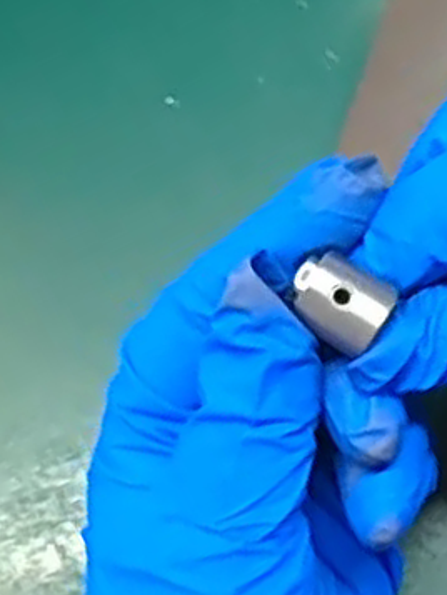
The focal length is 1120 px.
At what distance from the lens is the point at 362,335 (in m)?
0.202

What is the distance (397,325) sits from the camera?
0.670ft

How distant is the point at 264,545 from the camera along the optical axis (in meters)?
0.209

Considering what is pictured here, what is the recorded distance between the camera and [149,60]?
0.327 meters

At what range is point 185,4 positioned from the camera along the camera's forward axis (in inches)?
13.08

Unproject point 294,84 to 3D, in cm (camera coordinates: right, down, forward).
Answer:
(2.0, -6.1, 31.9)

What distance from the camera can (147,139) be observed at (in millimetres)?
321

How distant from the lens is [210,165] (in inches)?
12.47

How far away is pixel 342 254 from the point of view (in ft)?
0.684

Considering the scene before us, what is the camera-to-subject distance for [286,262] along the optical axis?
208 millimetres

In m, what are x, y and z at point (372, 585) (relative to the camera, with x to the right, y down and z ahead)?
(0.034, 0.066, 0.255)

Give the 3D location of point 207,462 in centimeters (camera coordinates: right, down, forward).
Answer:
(-0.3, 3.1, 21.5)
